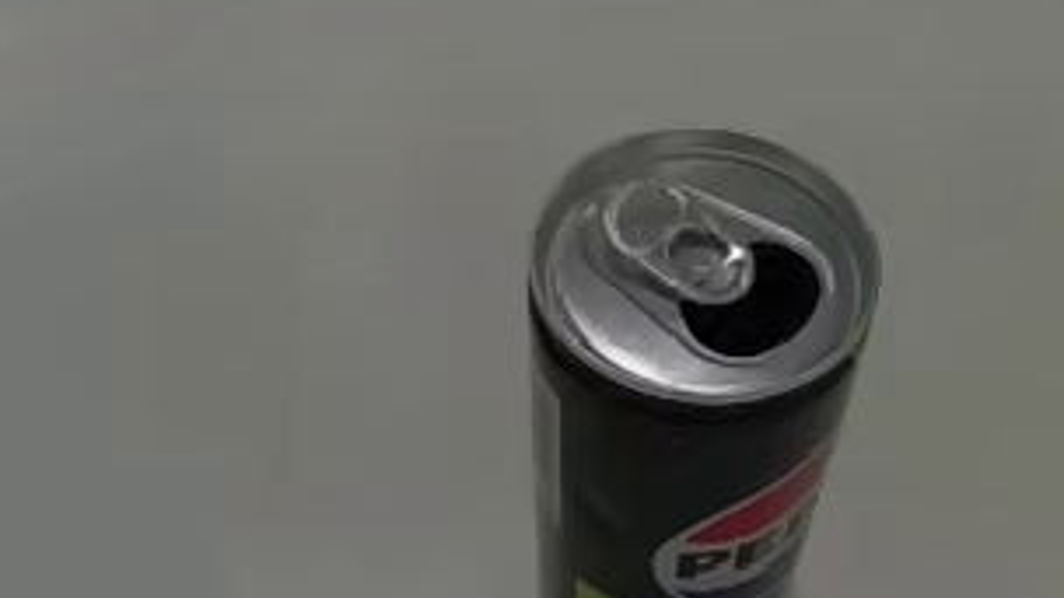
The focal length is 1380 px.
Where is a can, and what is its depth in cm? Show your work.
Location: (694, 340)
Opposite edges: (537, 403), (845, 403)
Size in pixels = 845 - 537 = 308 px
Physical size ≈ 4.7 cm
Distance from the camera = focal length × physical size / size in pixels = 1380 × 4.7 / 308 = 21.1 cm
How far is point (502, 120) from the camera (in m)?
0.351
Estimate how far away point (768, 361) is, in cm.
19.5
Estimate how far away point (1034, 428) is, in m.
0.310
